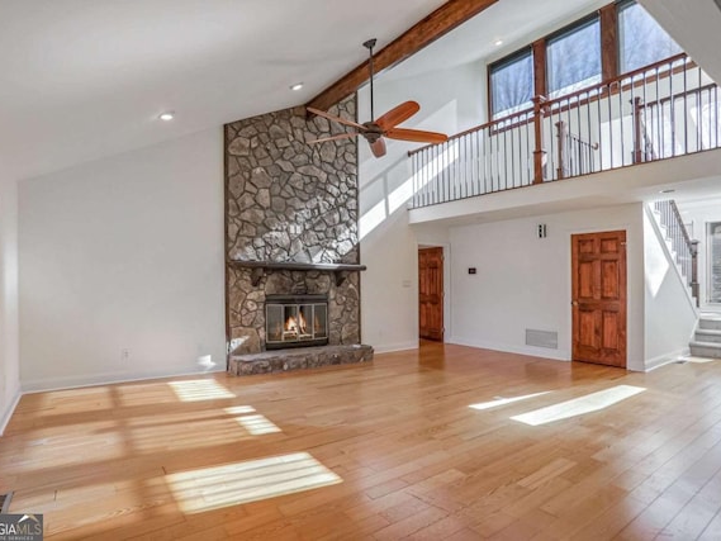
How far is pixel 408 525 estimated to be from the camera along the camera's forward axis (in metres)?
2.26

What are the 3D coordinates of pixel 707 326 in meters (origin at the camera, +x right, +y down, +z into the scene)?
(5.64, 0.91, 6.87)

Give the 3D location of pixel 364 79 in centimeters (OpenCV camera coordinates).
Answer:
(5, -238, 533)

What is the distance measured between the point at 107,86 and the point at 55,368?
3.58 metres

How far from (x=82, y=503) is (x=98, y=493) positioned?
12 centimetres

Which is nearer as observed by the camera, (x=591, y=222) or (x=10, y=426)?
(x=10, y=426)

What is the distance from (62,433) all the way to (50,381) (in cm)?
176

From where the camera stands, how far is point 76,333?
205 inches

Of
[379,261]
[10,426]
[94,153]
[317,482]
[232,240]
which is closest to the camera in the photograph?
[317,482]

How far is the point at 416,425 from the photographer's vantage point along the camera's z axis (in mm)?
3791

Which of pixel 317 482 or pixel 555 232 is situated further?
pixel 555 232

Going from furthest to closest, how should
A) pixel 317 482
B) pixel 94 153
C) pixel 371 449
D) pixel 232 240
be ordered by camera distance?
pixel 232 240
pixel 94 153
pixel 371 449
pixel 317 482

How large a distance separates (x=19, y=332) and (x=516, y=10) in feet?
26.7

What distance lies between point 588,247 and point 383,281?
335 centimetres

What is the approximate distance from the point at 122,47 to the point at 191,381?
13.1ft

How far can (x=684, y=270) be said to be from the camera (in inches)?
287

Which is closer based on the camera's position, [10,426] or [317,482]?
[317,482]

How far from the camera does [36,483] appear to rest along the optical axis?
9.20ft

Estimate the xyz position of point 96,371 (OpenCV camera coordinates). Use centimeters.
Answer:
(-322, 124, 531)

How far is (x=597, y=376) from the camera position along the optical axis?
5.52m

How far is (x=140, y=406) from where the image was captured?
14.6ft

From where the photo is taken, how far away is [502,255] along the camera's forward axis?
24.8 feet

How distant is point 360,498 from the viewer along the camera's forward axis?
254 cm
